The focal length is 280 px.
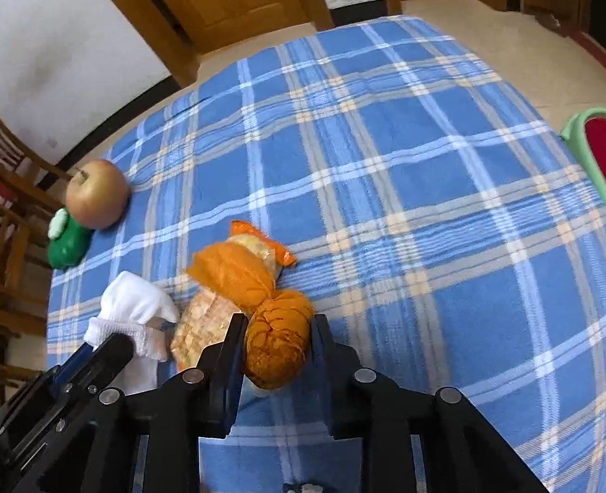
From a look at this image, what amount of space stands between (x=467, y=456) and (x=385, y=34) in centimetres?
34.8

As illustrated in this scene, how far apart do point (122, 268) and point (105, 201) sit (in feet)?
0.208

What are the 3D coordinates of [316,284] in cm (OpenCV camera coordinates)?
(0.8, 2.1, 15.7)

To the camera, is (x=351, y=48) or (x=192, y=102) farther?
(x=192, y=102)

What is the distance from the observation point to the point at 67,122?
1278mm

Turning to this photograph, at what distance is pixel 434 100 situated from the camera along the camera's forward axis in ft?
0.611

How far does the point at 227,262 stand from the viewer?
13.5 cm

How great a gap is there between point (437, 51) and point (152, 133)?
327mm

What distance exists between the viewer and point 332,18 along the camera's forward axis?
1.186 meters

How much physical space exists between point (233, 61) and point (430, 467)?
70.22 inches

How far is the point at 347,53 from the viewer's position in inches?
9.31

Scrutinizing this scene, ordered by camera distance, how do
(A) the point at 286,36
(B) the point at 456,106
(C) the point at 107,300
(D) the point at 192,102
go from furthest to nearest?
(A) the point at 286,36
(D) the point at 192,102
(B) the point at 456,106
(C) the point at 107,300

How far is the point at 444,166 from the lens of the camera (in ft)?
0.535

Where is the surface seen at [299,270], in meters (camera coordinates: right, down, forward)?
(-0.002, 0.014, 0.164)

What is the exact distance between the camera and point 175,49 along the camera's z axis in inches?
48.92

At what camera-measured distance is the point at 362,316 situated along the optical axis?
0.470 feet

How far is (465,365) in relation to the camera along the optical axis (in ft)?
0.387

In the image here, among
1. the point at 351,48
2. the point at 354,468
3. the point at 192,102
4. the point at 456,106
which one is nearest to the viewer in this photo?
the point at 354,468

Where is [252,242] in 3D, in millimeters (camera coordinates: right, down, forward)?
(-28, -2, 156)

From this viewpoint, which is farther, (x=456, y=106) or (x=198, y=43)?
(x=198, y=43)

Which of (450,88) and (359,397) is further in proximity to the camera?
(450,88)

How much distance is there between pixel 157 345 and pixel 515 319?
0.675 feet

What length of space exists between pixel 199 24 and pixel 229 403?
2.017 m
